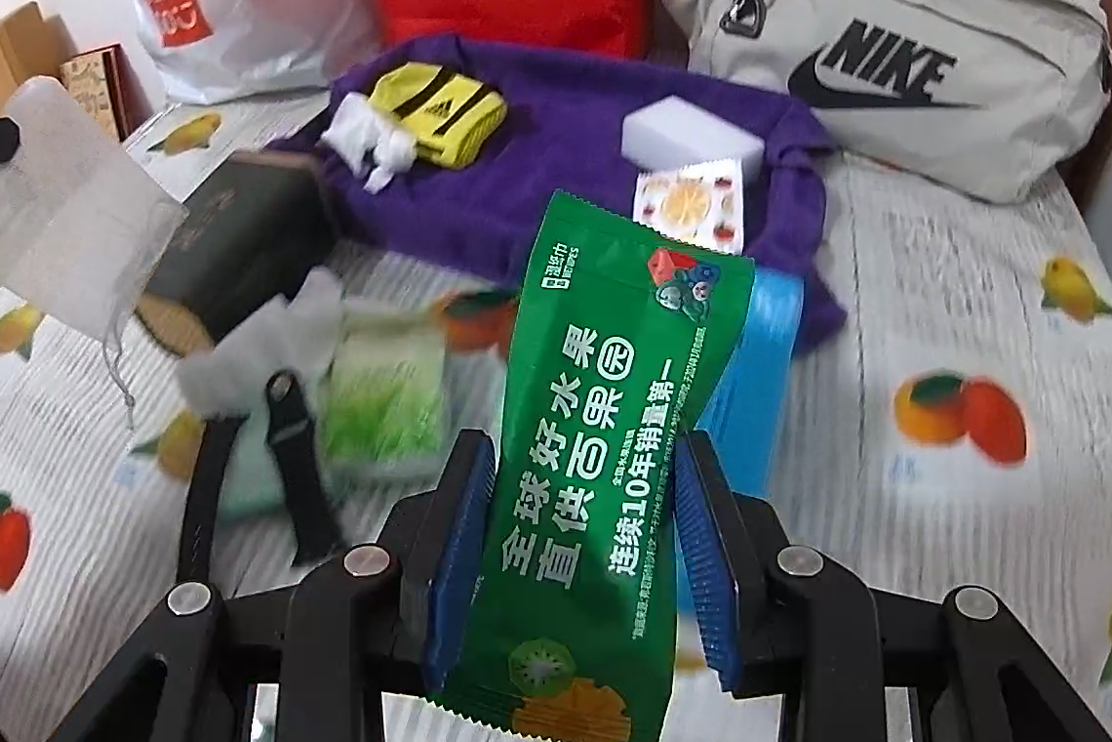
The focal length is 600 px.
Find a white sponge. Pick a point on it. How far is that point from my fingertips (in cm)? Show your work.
Where the fingertips would meet: pixel (588, 459), depth ≈ 12.9 cm
White sponge: pixel (665, 134), depth ≈ 36.5 cm
Ahead = object depth − fingertip depth = 36.5 − 12.9 = 23.6 cm
Right of the fingertips ≈ 5.0 cm
Down from the fingertips ≈ -13.6 cm
Total distance = √(ahead² + right² + down²) = √(23.6² + 5.0² + (-13.6)²) = 27.7 cm
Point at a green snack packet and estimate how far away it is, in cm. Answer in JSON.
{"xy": [627, 319], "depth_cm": 13.8}
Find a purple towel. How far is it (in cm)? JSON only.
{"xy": [475, 218], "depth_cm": 31.1}
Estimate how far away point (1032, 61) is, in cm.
31.9
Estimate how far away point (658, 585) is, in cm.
10.5
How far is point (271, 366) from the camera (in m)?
0.259
